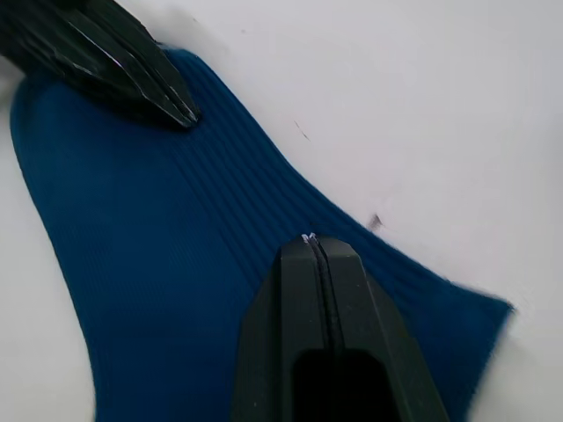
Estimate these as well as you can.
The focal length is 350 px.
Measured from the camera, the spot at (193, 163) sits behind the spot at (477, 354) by 44 millimeters.
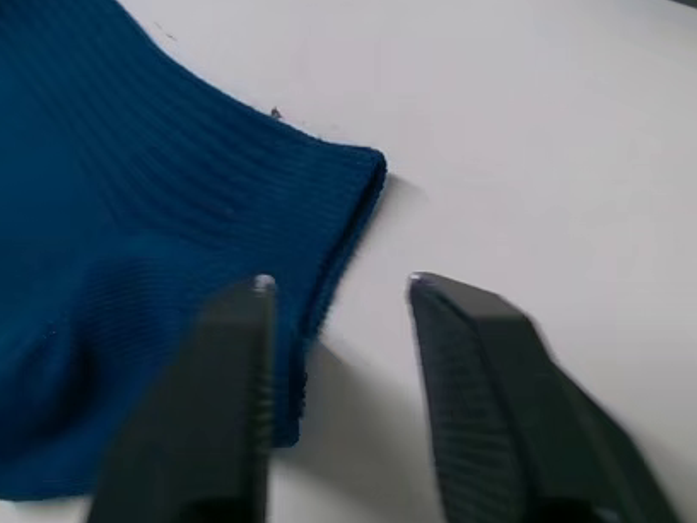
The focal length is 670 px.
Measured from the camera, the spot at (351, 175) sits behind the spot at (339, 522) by 37 millimeters.
